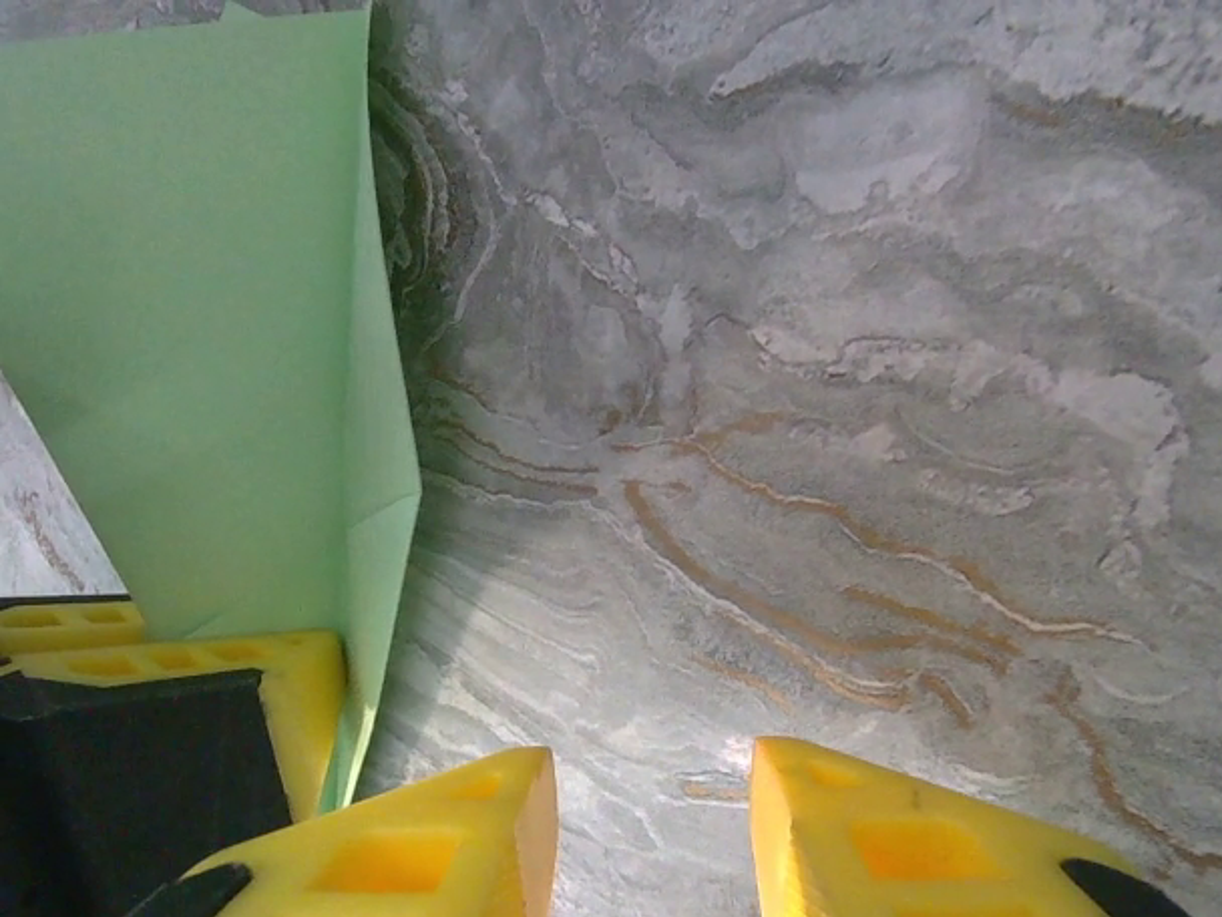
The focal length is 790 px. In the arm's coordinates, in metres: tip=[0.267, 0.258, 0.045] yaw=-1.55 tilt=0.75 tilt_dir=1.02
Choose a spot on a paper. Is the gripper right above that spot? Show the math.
Paper: pixel (197, 350)
Going straight down, the gripper lands at: (775, 710)
Error right in the image ≈ -0.107 m
Error up in the image ≈ 0.059 m
Image right, in the arm's axes = (cos(yaw), sin(yaw)) = (cos(-1.55), sin(-1.55)) = (0.021, -1.000)
Image up, in the arm's axes = (-sin(yaw), cos(yaw)) = (1.000, 0.021)
Move = error right × image right + error up × image up = -0.107 × (0.021, -1.000) + 0.059 × (1.000, 0.021) = (0.057, 0.108) m
New position = tip + move = (0.267, 0.258) + (0.057, 0.108) = (0.324, 0.366) m
Length of the move = √(0.057² + 0.108²) = 0.122 m
Lined up (within 0.02 m)? 0.122 ≥ 0.02, so no
